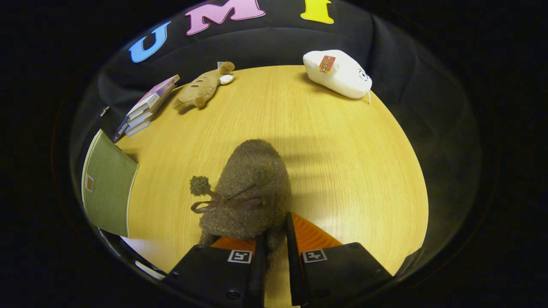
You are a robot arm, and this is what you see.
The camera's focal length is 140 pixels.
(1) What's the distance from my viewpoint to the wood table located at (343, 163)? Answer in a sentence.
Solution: In this image, the depth of the wood table located at (343, 163) is roughly 0.191 metres.
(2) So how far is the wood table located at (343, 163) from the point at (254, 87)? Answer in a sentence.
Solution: The actual distance between the wood table located at (343, 163) and the point at (254, 87) is close to 0.340 metres.
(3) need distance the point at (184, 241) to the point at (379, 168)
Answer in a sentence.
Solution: The distance from the point at (184, 241) to the point at (379, 168) is 0.328 metres.
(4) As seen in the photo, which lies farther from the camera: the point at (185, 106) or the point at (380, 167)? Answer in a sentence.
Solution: Between the point at (185, 106) and the point at (380, 167), the more distant from the lens is the point at (185, 106).
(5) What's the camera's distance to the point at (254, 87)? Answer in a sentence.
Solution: The camera depth at the point at (254, 87) is 0.355 metres.
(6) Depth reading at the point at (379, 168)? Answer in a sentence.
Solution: The z-distance from the camera to the point at (379, 168) is 0.175 metres.
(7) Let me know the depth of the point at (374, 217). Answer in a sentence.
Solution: From where the picture was taken, the point at (374, 217) is about 0.136 metres away.
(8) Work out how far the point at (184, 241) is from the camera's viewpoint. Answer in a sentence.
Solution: The range from the camera to the point at (184, 241) is 0.143 metres.
